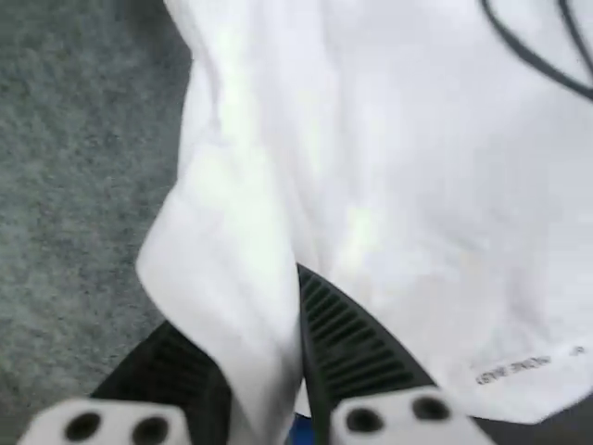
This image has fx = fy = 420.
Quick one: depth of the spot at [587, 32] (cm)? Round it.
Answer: 13 centimeters
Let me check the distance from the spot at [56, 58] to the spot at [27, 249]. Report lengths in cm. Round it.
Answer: 7 centimeters
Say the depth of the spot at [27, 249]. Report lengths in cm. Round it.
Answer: 15 centimeters
